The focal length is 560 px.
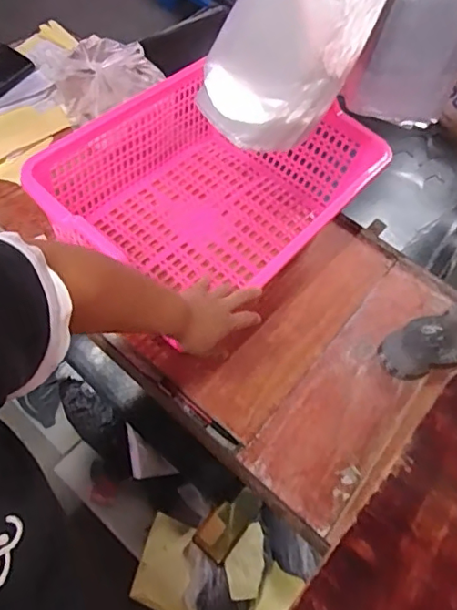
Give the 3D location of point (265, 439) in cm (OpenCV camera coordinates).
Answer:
(4.6, 17.9, 80.3)

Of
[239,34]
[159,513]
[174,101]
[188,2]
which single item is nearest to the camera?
[239,34]

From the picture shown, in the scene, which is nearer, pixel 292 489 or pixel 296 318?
pixel 292 489

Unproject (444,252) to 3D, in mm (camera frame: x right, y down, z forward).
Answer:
(601, -161, 1658)

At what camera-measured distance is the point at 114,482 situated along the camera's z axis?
1224 mm

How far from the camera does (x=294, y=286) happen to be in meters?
0.949

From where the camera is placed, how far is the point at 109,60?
0.972 m

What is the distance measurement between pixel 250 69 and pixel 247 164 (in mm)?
453

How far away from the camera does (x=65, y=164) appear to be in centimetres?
81.9

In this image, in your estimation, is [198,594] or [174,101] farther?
[198,594]

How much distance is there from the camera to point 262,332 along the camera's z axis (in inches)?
35.01

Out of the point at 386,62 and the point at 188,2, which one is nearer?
the point at 386,62

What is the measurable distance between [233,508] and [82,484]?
1.072ft

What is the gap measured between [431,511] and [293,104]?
0.442m

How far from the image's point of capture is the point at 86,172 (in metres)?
0.869

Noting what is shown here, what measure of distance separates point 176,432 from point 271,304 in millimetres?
457

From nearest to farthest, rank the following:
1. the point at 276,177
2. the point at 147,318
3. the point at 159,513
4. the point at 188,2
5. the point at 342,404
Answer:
the point at 147,318
the point at 342,404
the point at 276,177
the point at 159,513
the point at 188,2

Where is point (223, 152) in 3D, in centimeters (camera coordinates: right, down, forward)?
(-1.3, -30.8, 108.5)

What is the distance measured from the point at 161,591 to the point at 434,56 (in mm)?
1050

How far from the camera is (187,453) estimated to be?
1.237 metres

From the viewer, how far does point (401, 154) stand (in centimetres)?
179.4

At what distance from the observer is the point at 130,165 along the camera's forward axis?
0.948m

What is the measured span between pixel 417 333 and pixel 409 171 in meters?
0.985
